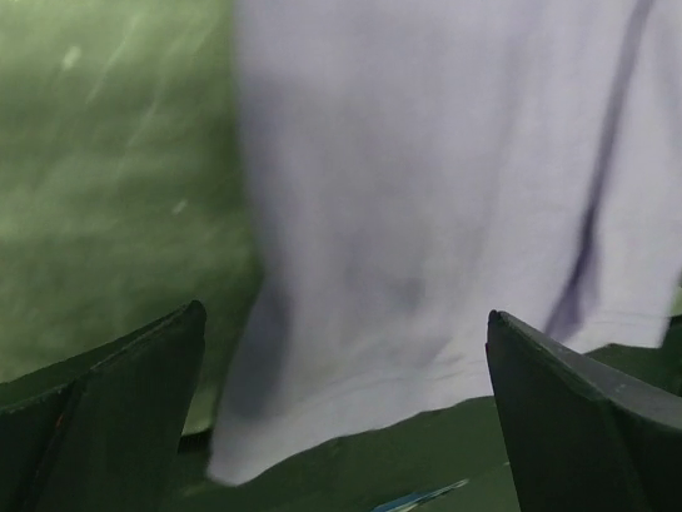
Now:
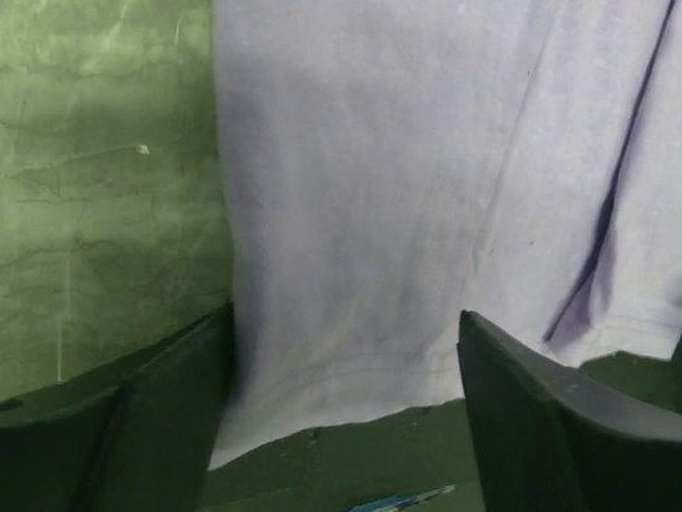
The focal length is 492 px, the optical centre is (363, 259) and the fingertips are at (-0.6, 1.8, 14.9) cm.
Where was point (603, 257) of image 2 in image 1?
[590, 259]
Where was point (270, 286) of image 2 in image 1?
[294, 306]
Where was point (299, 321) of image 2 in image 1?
[321, 337]
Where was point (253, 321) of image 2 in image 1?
[281, 341]
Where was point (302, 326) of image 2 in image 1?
[324, 343]
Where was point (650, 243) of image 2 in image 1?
[631, 244]
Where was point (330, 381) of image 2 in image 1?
[351, 392]
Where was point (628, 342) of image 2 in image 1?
[618, 335]
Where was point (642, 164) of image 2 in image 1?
[620, 175]
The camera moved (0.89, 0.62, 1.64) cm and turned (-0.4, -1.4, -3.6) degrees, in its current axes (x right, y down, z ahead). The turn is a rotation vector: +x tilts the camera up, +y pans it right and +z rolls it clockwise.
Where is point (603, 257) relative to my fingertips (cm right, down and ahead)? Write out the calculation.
Same point in image 1: (590, 259)
Lens distortion: small
Corrected for the turn = (590, 259) rotated by (0.4, 1.4, 3.6) degrees = (604, 270)
Parallax in y = 270 − 257 = 13 px
Pixels from centre = 270 − 259 = 11 px
Depth = (focal length × move down − pixels from centre × move ahead) / parallax = (492 × 0.62 − 11 × 1.64) / 13 = (305.04 − 18.04) / 13 = 287 / 13 = 22.1 cm
Right of the camera = (x − centre x) × depth / focal length = (603 − 363) × 22.1 / 492 = 10.8 cm
Down from the camera = (y − centre y) × depth / focal length = (257 − 259) × 22.1 / 492 = -0.1 cm
From the fingertips = (right, down, depth) − fingertips = (10.8, -0.1, 22.1) − (-0.6, 1.8, 14.9) = (11.4, -1.9, 7.2) cm
Between the fingers? no
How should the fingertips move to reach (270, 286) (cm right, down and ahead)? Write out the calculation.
Same point in image 1: (294, 306)
Lens distortion: small
Corrected for the turn = (294, 306) rotated by (0.4, 1.4, 3.6) degrees = (304, 298)
Parallax in x = 304 − 270 = 34 px
Pixels from centre = 304 − 363 = -59 px
Depth = (focal length × move right − pixels from centre × move ahead) / parallax = (492 × 0.89 − (-59) × 1.64) / 34 = (437.88 − (-96.76)) / 34 = 534.64 / 34 = 15.7 cm
Right of the camera = (x − centre x) × depth / focal length = (270 − 363) × 15.7 / 492 = -3.0 cm
Down from the camera = (y − centre y) × depth / focal length = (286 − 259) × 15.7 / 492 = 0.9 cm
From the fingertips = (right, down, depth) − fingertips = (-3.0, 0.9, 15.7) − (-0.6, 1.8, 14.9) = (-2.4, -0.9, 0.8) cm
Between the fingers? maybe
